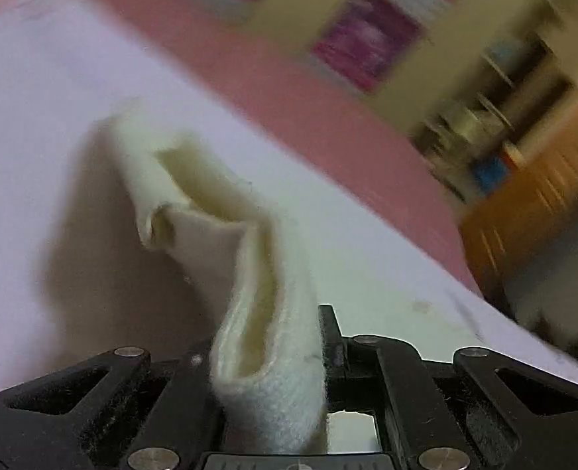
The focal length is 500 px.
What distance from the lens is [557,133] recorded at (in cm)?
324.5

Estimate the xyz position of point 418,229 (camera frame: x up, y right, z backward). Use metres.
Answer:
(0.013, 0.348, -1.317)

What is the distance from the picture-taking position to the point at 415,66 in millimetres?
2373

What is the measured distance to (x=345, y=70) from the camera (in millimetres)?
2383

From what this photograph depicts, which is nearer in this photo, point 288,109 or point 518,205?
point 288,109

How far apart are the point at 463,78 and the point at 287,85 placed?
1345 millimetres

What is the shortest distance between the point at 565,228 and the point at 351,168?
6.665 feet

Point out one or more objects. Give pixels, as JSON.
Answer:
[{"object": "garment", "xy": [260, 271]}]

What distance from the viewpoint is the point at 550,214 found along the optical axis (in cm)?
285.1

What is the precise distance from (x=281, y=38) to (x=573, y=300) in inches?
87.22

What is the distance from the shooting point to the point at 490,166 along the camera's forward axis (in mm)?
5781

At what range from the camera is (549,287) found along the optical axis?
282.8cm

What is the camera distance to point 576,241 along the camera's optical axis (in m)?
2.814

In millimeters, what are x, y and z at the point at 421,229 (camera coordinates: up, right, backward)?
(13, 364, -1342)

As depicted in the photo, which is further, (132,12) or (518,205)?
(518,205)

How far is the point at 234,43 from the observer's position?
1.514m

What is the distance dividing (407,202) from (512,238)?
2007 mm
